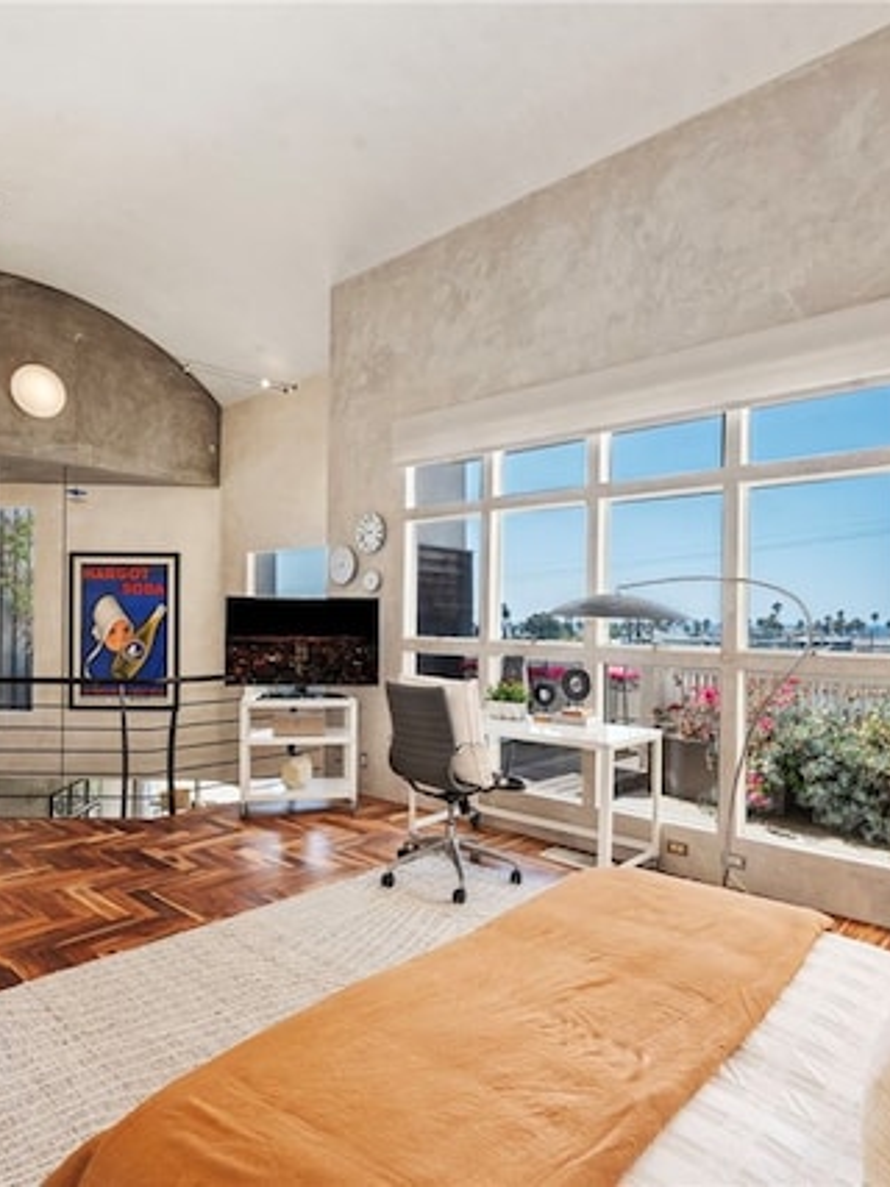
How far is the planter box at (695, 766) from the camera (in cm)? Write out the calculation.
Opposite edges: (692, 738), (693, 803)
Physical size: about 33.9 cm
Apparent size = sqrt((693 - 692)^2 + (803 - 738)^2) = 65 px
Focal length: about 790 px
Distance = focal length * physical size / apparent size = 790 * 33.9 / 65 = 412.0 cm
